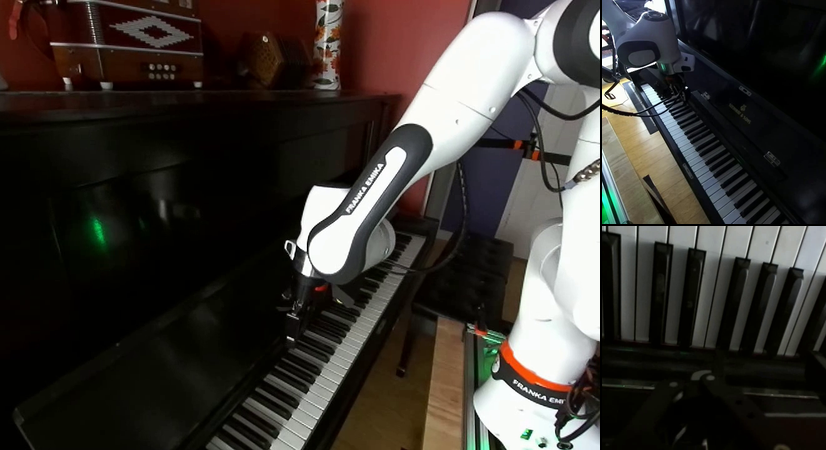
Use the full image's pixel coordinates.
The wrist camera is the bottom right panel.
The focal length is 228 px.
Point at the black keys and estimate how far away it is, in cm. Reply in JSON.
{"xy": [662, 289], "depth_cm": 19.9}
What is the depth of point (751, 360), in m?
0.242
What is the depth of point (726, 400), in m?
0.095
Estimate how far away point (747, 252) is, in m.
0.203
